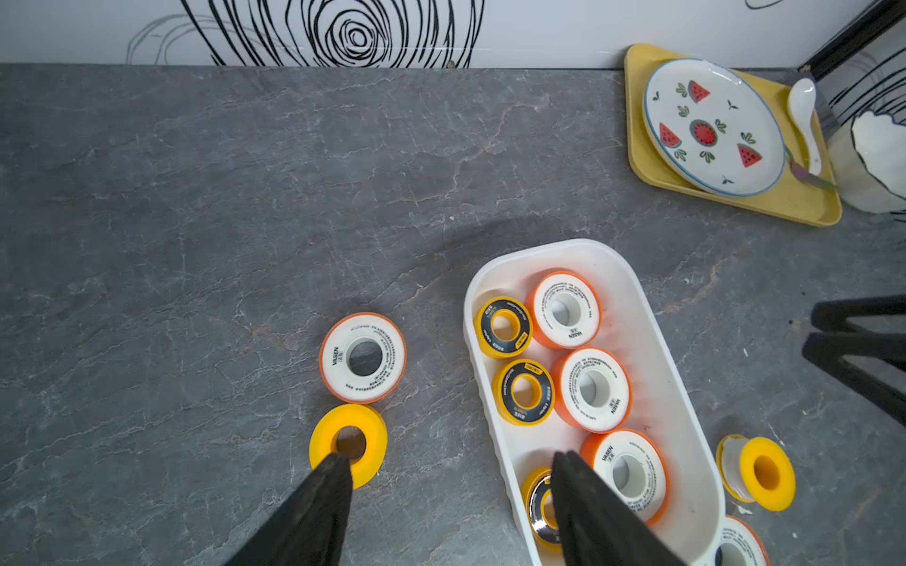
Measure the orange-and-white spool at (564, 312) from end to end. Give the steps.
Real size ~ 7.1 cm
Edge pixels: (555, 271), (573, 347)
Size in the image = sqrt((573 - 555)**2 + (347 - 271)**2) = 78 px
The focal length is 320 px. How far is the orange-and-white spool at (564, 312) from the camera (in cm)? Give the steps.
Depth = focal length * real size / size in the image = 320 * 7.1 / 78 = 29.1 cm
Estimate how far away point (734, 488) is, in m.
0.301
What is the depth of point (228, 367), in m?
0.270
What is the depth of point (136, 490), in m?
0.238
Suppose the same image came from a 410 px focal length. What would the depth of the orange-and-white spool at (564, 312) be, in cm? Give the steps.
Depth = focal length * real size / size in the image = 410 * 7.1 / 78 = 37.3 cm
